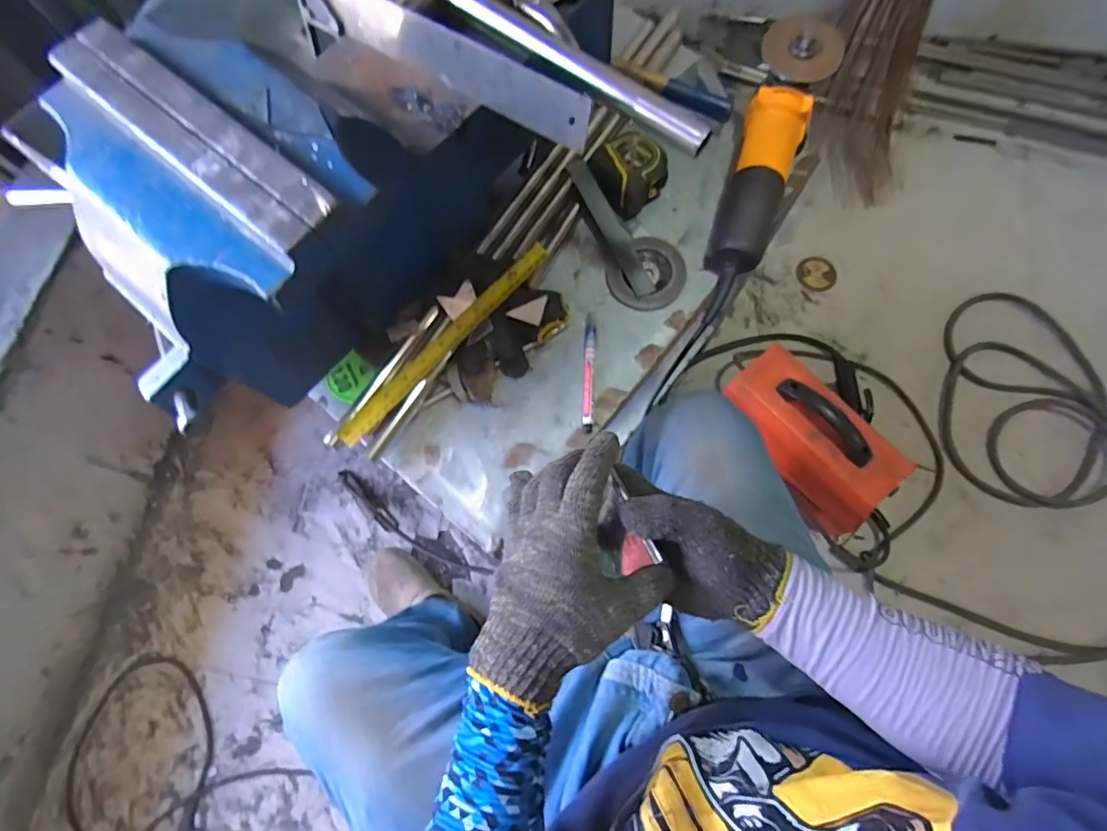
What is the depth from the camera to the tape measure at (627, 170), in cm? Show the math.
Edge pixels: (612, 139), (652, 201)
Real span across the view ≈ 8.6 cm
Span in the image = sqrt((652 - 612)^2 + (201 - 139)^2) = 74 px
Focal length ≈ 520 px
Distance from the camera = focal length * real span / span in the image = 520 * 8.6 / 74 = 60.4 cm
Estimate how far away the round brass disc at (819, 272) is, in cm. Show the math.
Edge pixels: (795, 274), (837, 274)
Real span across the view ≈ 9.6 cm
Span in the image = 837 - 795 = 42 px
Distance from the camera = focal length * real span / span in the image = 520 * 9.6 / 42 = 118.9 cm
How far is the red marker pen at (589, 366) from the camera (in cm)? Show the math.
Edge pixels: (589, 314), (587, 433)
Real span across the view ≈ 12.9 cm
Span in the image = sqrt((589 - 587)^2 + (433 - 314)^2) = 119 px
Distance from the camera = focal length * real span / span in the image = 520 * 12.9 / 119 = 56.4 cm
